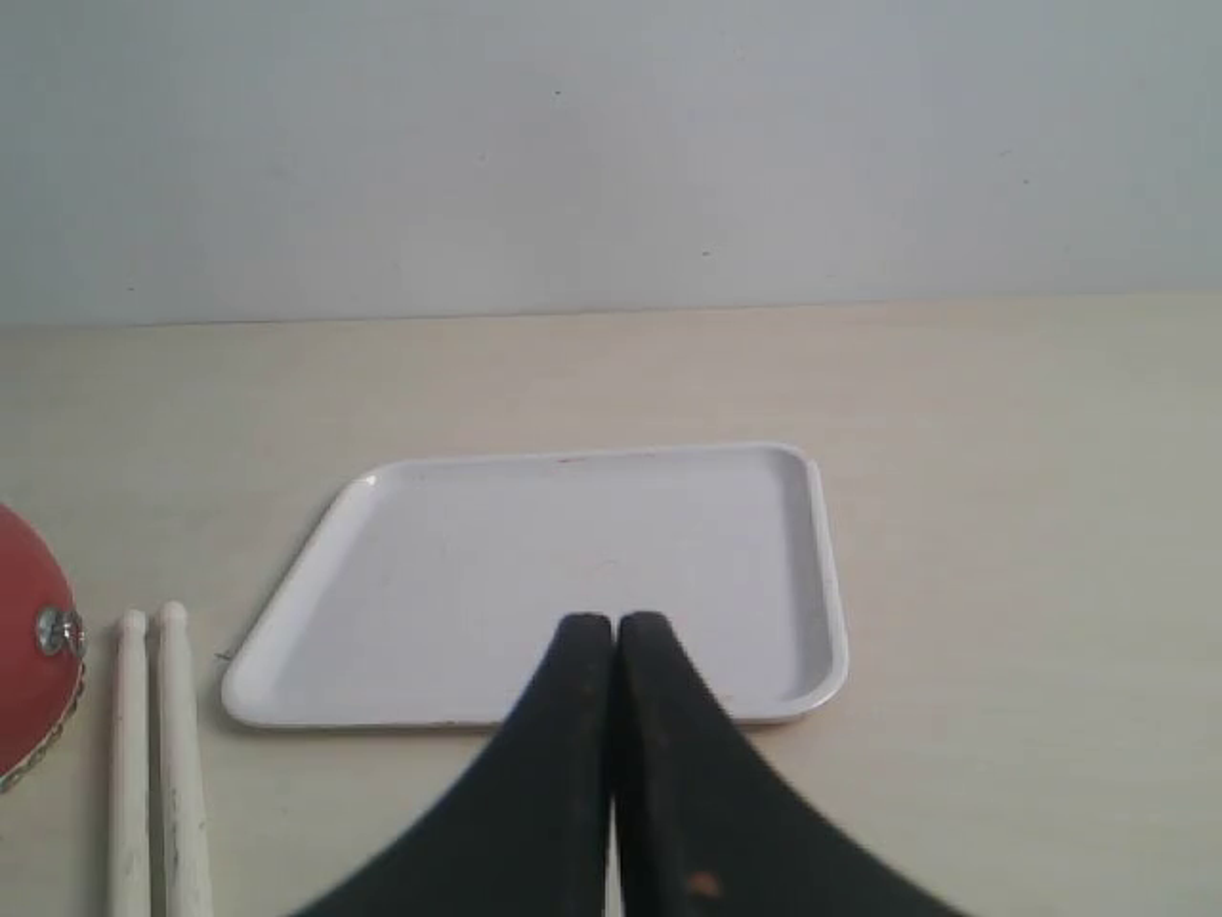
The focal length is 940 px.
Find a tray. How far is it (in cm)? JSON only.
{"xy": [344, 516], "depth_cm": 50.9}
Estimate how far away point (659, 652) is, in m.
0.104
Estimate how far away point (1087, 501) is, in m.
0.451
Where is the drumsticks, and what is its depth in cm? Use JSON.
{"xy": [182, 768], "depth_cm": 37.8}
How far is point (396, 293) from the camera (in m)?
0.762
